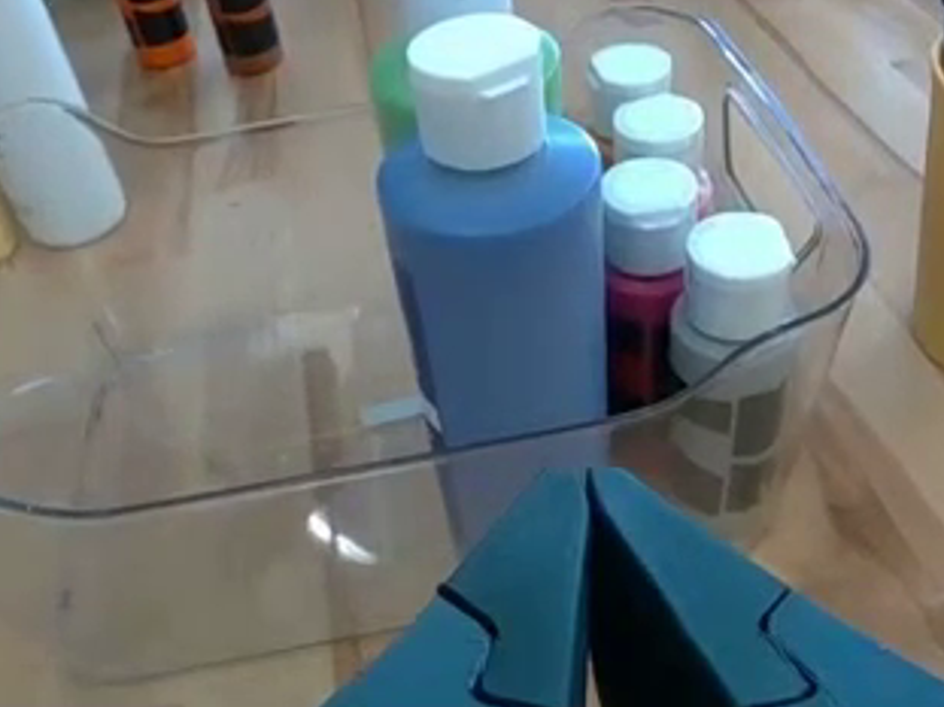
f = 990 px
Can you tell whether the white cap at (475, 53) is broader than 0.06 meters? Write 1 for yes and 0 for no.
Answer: 0
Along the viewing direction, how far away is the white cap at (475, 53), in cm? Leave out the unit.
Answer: 19.4
